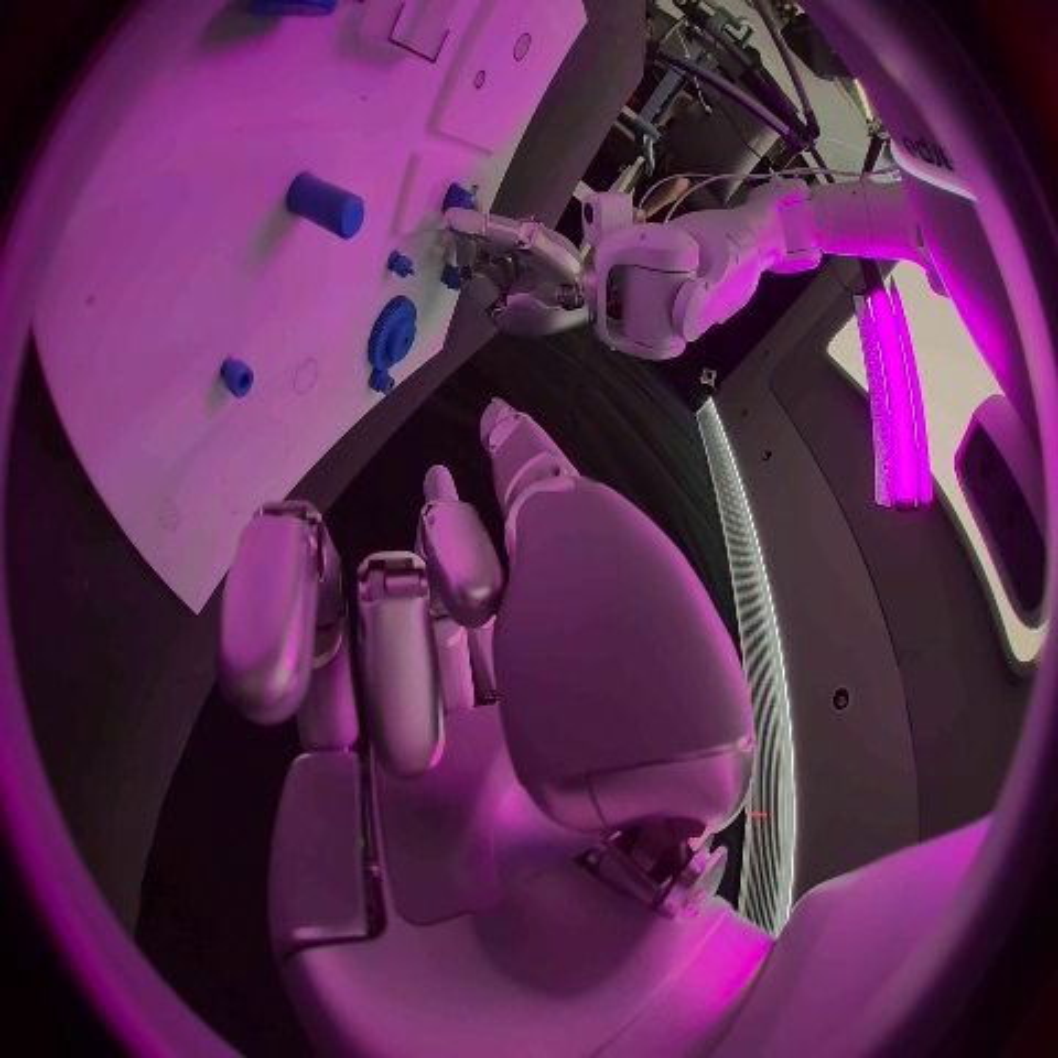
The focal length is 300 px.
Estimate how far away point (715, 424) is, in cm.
231.2
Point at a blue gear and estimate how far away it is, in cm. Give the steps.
Pixel: (391, 340)
Opposite edges: (370, 382), (409, 301)
Apparent size = √((409 - 370)² + (382 - 301)²) = 90 px
Physical size ≈ 7.4 cm
Distance = focal length · physical size / apparent size = 300 · 7.4 / 90 = 24.7 cm
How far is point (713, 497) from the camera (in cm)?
185.8
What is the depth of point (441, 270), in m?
0.267
